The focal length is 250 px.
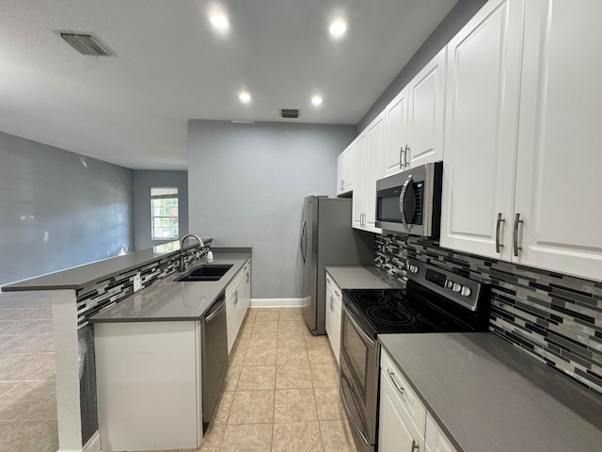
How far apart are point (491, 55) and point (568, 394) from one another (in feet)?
4.22

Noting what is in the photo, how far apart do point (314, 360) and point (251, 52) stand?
299cm

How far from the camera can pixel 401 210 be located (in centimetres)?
148

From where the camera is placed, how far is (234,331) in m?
2.67

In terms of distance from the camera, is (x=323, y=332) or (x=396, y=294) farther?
(x=323, y=332)

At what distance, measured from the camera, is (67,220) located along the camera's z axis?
601cm

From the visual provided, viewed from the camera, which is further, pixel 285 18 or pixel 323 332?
pixel 323 332

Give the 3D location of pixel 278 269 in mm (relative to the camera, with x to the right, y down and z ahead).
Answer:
(-349, 691, 3980)

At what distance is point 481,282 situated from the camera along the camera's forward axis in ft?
4.40

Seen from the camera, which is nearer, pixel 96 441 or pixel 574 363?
pixel 574 363

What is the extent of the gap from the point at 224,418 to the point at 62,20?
10.4ft

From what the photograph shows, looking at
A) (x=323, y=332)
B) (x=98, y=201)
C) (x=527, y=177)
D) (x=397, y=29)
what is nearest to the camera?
(x=527, y=177)

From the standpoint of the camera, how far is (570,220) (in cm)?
70

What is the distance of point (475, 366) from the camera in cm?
105

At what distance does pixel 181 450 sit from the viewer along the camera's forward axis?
161cm

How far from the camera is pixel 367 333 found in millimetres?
1442

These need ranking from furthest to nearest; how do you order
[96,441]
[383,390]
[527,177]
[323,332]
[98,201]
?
[98,201] → [323,332] → [96,441] → [383,390] → [527,177]

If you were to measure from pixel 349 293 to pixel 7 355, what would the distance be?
140 inches

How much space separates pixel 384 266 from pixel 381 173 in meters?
1.12

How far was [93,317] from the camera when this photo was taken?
152cm

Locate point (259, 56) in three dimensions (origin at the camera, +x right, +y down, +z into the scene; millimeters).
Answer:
(-378, -1526, 2277)

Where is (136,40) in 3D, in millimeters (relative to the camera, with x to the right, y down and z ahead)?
(-1333, -1509, 2047)

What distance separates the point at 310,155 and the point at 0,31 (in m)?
3.21
